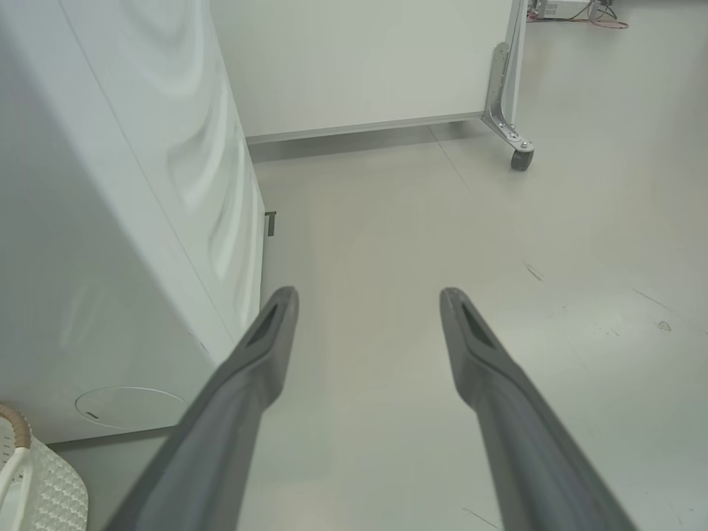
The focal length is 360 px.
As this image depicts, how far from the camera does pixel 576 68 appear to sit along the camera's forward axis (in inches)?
53.23

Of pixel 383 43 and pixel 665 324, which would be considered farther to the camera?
pixel 383 43

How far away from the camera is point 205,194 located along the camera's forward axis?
0.372m

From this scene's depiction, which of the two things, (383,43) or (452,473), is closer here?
(452,473)

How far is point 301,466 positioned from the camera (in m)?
0.402

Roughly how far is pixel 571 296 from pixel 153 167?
23.17 inches

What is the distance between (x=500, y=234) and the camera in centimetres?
68.0

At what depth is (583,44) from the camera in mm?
1574

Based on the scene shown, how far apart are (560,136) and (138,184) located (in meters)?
1.037

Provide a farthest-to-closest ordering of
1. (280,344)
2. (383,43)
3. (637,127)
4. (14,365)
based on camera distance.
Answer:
(637,127), (383,43), (14,365), (280,344)

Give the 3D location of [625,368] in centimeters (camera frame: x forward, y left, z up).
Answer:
(47.2, -36.1, -13.8)

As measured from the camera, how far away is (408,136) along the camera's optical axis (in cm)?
97.5

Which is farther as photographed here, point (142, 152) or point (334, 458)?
point (334, 458)

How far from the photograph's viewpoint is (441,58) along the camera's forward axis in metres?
0.797

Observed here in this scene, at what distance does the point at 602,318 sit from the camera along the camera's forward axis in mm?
533

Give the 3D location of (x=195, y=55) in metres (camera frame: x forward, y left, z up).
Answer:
(0.397, 0.177, 0.234)

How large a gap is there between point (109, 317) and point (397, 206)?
0.573 meters

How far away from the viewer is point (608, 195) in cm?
75.4

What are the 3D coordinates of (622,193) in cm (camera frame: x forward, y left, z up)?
(75.5, -57.0, 15.2)

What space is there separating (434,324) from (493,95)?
2.132ft

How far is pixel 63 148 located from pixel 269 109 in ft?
2.191

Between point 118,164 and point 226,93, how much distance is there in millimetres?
361

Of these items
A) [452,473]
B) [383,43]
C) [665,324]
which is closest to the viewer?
[452,473]
